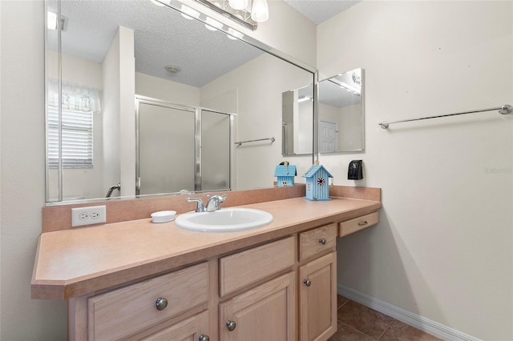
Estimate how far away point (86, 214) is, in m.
1.02
